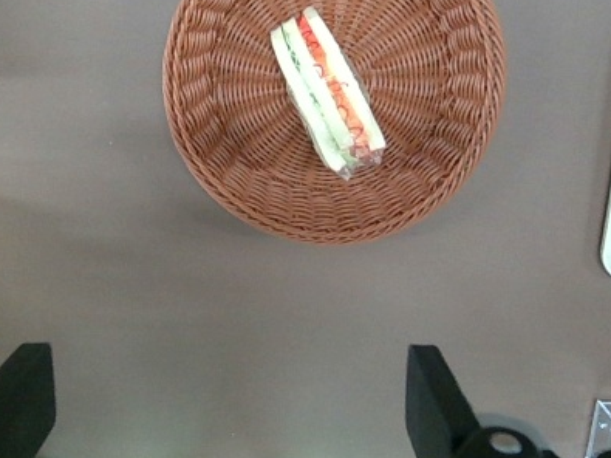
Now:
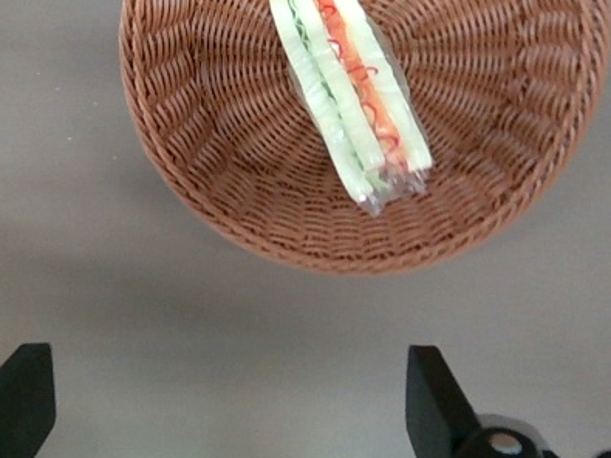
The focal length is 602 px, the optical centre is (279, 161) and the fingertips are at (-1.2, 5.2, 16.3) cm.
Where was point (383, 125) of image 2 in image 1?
[352, 119]
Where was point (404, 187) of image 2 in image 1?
[367, 160]
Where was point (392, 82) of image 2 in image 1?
[358, 92]
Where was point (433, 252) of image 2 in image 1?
[389, 225]
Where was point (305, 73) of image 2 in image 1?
[297, 87]
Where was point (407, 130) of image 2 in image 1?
[369, 123]
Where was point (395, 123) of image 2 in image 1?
[360, 118]
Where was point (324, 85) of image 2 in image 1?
[311, 95]
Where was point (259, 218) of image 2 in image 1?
[258, 201]
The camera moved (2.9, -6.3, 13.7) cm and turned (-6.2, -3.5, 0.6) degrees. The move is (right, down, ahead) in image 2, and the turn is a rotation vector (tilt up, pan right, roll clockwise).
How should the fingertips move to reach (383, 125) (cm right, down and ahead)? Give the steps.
Match in image 1: (352, 119)
Lens distortion: small
With the camera's turn undone = (352, 119) rotated by (6.2, 3.5, -0.6) degrees = (390, 51)
Shift in y = 51 - 125 = -74 px
Pixels from centre = 51 - 161 = -110 px
Depth = (focal length * move down - pixels from centre * move ahead) / shift = (602 * (-6.3) - (-110) * 13.7) / (-74) = (-3792.6 - (-1507)) / (-74) = -2285.6 / (-74) = 30.9 cm
Right of the camera = (x - centre x) * depth / focal length = (383 - 279) * 30.9 / 602 = 5.3 cm
Down from the camera = (y - centre y) * depth / focal length = (125 - 161) * 30.9 / 602 = -1.8 cm
From the fingertips = (right, down, depth) - fingertips = (5.3, -1.8, 30.9) - (-1.2, 5.2, 16.3) = (6.5, -7.0, 14.6) cm
Between the fingers? no
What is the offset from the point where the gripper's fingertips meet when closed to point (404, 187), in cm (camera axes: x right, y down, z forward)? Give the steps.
Match in image 1: (367, 160)
Lens distortion: small
With the camera's turn undone = (367, 160) rotated by (6.2, 3.5, -0.6) degrees = (405, 93)
Shift in y = 93 - 187 = -94 px
Pixels from centre = 93 - 161 = -68 px
Depth = (focal length * move down - pixels from centre * move ahead) / shift = (602 * (-6.3) - (-68) * 13.7) / (-94) = (-3792.6 - (-931.6)) / (-94) = -2861 / (-94) = 30.4 cm
Right of the camera = (x - centre x) * depth / focal length = (404 - 279) * 30.4 / 602 = 6.3 cm
Down from the camera = (y - centre y) * depth / focal length = (187 - 161) * 30.4 / 602 = 1.3 cm
From the fingertips = (right, down, depth) - fingertips = (6.3, 1.3, 30.4) - (-1.2, 5.2, 16.3) = (7.5, -3.9, 14.1) cm
Between the fingers? no
